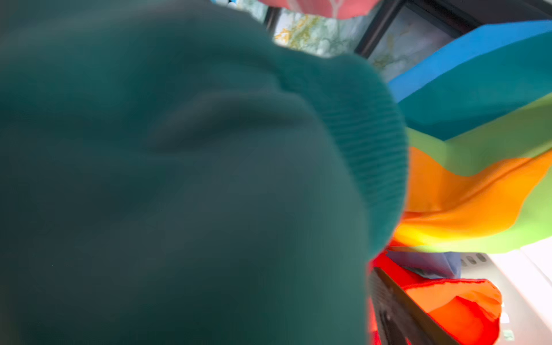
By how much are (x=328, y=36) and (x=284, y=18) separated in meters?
0.09

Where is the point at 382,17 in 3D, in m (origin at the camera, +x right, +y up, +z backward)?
(0.095, 0.141, -0.191)

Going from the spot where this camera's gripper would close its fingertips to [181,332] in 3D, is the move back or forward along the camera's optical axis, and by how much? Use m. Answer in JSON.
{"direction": "back", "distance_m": 0.059}

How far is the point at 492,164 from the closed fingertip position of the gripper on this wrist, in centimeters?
11.6

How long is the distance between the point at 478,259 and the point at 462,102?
0.19 m

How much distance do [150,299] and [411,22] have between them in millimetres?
283

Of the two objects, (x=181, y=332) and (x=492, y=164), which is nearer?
(x=181, y=332)

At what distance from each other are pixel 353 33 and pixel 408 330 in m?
0.28

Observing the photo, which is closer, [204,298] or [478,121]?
[204,298]

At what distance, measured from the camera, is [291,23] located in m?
0.30

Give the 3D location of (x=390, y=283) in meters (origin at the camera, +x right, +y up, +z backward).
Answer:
(0.043, -0.045, -0.080)

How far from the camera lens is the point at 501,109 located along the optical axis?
0.11 metres

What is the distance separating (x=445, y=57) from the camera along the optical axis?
0.12 meters

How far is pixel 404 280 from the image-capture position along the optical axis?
0.572ft

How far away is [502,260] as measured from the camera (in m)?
0.20

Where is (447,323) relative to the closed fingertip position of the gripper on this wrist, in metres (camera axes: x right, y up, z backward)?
(0.145, -0.080, -0.079)

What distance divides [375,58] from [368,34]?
0.106ft

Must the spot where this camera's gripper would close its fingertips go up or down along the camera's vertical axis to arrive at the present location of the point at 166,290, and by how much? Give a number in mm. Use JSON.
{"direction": "up", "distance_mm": 29}

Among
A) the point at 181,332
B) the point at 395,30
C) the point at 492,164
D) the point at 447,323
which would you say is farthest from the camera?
the point at 395,30

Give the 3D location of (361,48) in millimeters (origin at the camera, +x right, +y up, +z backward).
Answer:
(85, 128, -220)

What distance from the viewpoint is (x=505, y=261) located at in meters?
0.20

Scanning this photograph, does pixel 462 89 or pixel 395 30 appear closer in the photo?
pixel 462 89

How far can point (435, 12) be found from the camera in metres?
0.17

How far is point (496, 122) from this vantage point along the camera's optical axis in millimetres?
102

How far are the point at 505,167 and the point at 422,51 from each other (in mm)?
164

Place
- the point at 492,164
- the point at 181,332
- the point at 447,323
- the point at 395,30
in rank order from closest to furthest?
the point at 181,332
the point at 492,164
the point at 447,323
the point at 395,30

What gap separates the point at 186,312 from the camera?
0.121 ft
